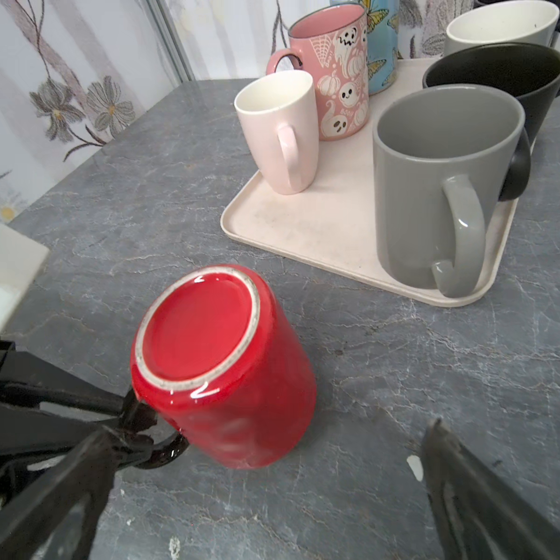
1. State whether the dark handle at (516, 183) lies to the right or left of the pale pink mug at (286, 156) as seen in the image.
right
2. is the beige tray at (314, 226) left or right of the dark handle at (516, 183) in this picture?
left
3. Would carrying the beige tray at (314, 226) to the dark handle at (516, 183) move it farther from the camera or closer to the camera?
closer
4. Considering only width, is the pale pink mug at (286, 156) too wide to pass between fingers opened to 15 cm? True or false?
False.
